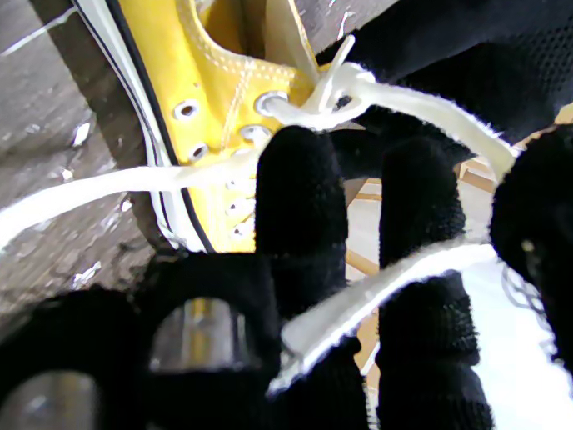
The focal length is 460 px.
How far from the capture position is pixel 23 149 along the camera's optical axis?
15.6cm

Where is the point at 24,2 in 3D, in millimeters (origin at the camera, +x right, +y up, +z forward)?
(-78, 63, 132)

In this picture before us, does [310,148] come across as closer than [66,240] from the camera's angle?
Yes

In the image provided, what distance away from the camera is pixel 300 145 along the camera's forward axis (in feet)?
0.315

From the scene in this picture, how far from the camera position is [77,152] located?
0.179 m

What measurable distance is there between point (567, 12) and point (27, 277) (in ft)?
0.704

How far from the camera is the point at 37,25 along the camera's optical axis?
13.9 cm

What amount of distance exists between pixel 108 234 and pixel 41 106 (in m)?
0.083

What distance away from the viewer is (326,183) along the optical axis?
0.311 ft

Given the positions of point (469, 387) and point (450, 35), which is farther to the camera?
point (450, 35)

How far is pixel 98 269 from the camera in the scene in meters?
0.227

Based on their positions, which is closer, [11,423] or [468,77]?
[11,423]

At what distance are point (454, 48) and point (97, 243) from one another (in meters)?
0.175

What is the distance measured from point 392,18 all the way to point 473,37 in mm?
24

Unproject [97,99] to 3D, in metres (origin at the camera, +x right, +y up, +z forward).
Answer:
(-0.074, 0.045, 0.175)

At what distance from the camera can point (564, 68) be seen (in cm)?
15.6

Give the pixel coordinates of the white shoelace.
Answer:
(376,289)

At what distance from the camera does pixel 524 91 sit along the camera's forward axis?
16.3 centimetres
